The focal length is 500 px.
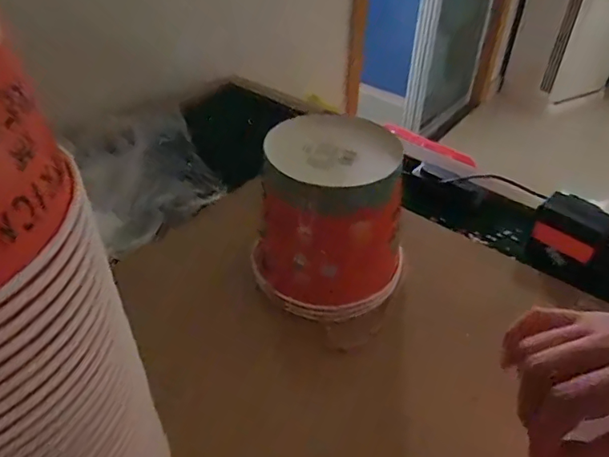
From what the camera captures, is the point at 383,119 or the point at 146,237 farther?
the point at 383,119

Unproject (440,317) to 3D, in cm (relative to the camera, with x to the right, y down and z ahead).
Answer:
(15.4, 10.1, 56.3)

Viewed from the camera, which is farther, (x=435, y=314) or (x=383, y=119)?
(x=383, y=119)

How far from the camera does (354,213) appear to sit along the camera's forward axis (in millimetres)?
433

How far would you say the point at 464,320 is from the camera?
557 mm

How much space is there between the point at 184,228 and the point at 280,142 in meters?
0.198

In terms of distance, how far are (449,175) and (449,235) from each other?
0.357 feet

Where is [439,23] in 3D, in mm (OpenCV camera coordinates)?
(555, -840, 2038)

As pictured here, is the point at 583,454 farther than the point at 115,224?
No

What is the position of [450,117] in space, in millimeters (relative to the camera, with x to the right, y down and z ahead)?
(692, -525, 2344)

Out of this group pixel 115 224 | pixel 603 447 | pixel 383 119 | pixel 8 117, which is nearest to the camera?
pixel 8 117

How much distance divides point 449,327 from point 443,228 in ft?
0.396

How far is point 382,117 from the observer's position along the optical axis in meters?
2.390

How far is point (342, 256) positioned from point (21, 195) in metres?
0.308

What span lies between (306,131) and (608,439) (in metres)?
0.343

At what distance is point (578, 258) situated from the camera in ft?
1.808

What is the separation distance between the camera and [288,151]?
1.470 ft

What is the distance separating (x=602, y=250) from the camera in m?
0.536

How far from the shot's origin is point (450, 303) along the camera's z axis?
560mm

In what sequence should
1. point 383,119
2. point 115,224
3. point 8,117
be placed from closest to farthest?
point 8,117
point 115,224
point 383,119

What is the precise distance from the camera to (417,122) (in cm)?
241.1

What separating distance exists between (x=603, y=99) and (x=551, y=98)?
359 millimetres

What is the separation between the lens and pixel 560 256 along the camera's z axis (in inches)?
22.03
